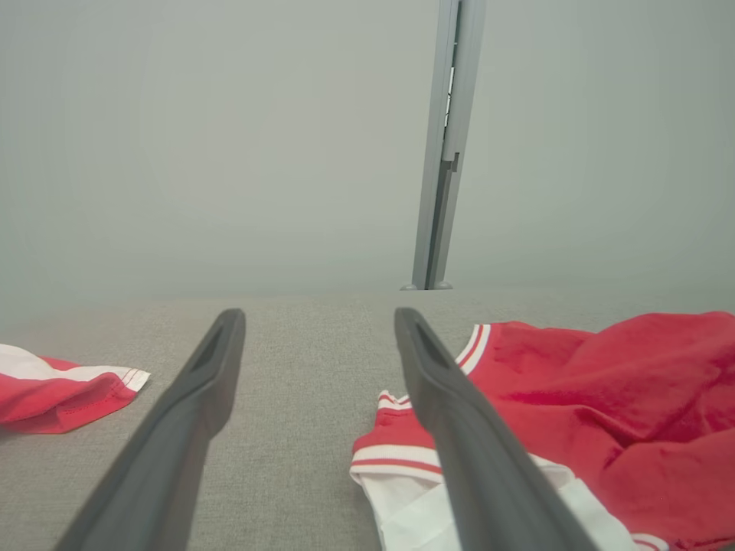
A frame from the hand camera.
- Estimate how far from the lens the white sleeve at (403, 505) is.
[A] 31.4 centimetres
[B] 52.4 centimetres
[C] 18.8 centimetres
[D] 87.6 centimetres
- [C]
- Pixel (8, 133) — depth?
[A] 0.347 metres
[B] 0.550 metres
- [B]
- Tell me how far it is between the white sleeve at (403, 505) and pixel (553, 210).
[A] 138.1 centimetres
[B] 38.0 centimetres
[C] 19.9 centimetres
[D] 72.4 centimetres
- [D]
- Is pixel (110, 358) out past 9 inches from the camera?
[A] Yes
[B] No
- [A]
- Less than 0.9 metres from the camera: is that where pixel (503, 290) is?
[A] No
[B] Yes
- [B]
